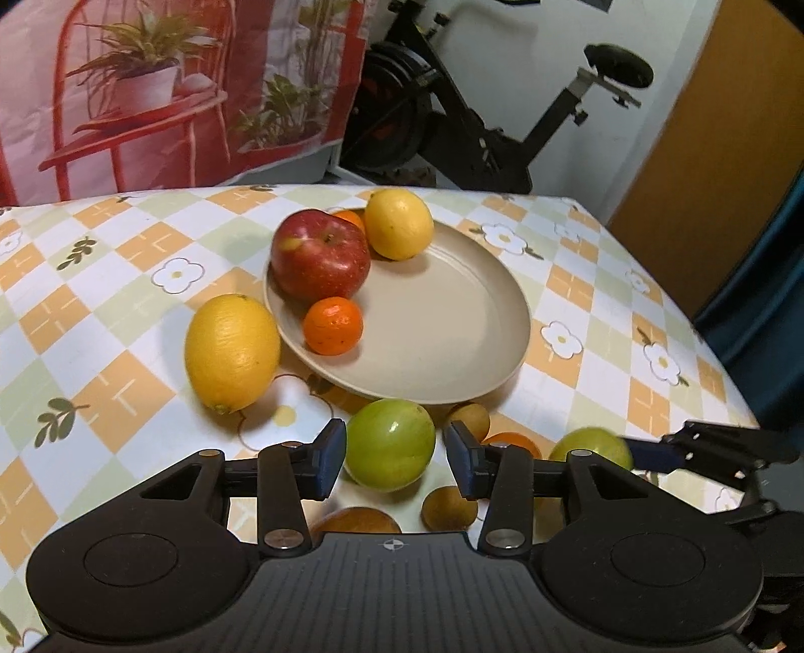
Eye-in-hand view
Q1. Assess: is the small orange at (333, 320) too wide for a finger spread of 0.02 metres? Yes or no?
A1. Yes

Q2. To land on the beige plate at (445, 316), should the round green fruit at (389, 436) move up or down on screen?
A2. Up

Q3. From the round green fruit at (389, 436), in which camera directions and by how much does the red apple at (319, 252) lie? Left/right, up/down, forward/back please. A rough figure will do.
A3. 0.04 metres to the left, 0.10 metres up, 0.05 metres forward

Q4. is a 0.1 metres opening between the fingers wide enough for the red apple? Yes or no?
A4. Yes

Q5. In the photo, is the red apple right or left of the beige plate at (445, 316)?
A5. Left

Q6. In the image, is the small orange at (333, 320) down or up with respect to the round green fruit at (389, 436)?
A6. Up

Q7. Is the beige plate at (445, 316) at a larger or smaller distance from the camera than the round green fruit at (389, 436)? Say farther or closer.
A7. Farther

